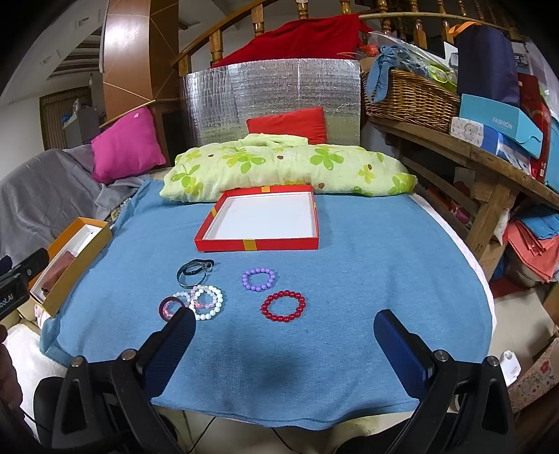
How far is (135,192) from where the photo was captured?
0.749 meters

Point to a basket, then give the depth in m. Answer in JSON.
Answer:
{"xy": [412, 99], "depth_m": 0.550}

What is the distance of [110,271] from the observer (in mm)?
417

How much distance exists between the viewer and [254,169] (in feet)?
1.910

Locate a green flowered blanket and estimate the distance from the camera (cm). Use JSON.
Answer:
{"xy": [287, 167], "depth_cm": 57.9}

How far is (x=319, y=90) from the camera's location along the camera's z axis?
904mm

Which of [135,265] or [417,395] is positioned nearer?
[417,395]

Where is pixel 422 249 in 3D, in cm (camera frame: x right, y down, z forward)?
(31.5, 0.7, 41.2)

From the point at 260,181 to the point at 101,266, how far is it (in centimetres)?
53.1

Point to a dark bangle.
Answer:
(193, 273)

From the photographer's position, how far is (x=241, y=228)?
0.504 metres

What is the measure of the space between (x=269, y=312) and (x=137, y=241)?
455 millimetres

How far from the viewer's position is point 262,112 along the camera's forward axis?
1.011 metres

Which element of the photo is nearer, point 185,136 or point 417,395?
point 417,395

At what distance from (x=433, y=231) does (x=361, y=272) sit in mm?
280

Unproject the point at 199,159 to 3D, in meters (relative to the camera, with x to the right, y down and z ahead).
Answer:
(-0.287, -0.299, 0.653)

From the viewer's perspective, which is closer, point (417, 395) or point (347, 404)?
point (417, 395)

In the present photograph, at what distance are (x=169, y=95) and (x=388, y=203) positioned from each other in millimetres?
1241

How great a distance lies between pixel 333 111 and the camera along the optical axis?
37.94 inches

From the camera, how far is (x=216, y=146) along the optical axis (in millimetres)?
738

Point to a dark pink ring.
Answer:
(170,307)
